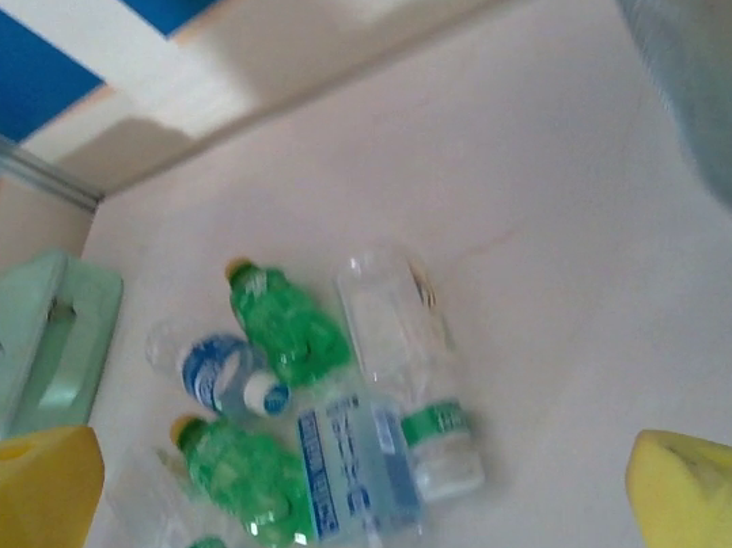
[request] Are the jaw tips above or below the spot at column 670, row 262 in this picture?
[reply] In the picture, the jaw tips are below the spot at column 670, row 262.
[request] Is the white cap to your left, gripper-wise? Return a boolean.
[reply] true
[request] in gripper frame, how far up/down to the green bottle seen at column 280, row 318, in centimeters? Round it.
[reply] The gripper's vertical error to the green bottle seen at column 280, row 318, expressed in its own frame, is 14 centimetres down.
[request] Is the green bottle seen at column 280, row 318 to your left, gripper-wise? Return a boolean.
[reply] true
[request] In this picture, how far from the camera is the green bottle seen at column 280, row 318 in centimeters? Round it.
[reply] The green bottle seen at column 280, row 318 sits about 40 centimetres away.
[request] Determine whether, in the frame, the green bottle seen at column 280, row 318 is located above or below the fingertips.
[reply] The green bottle seen at column 280, row 318 appears above the fingertips in the frame.
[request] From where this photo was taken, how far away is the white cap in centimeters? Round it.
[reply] I'd estimate 40 centimetres.
